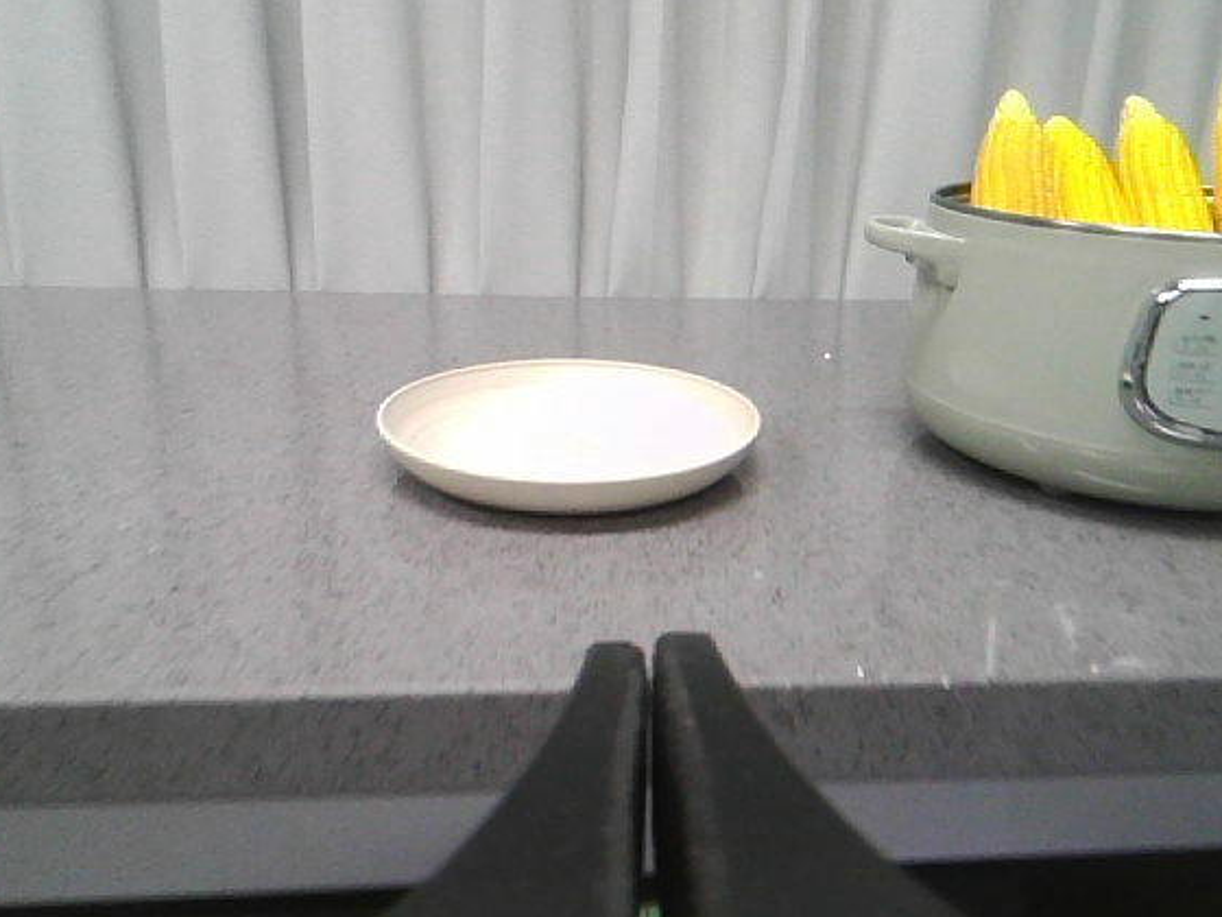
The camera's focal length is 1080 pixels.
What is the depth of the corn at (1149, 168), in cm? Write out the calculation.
Actual span ≈ 4.5 cm
Opposite edges: (1119, 176), (1197, 156)
Span in the image = sqrt((1197 - 1119)^2 + (176 - 156)^2) = 81 px
Distance = focal length * actual span / span in the image = 1080 * 4.5 / 81 = 60.0 cm
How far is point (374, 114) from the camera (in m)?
0.900
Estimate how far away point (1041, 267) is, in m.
0.495
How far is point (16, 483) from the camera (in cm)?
53.4
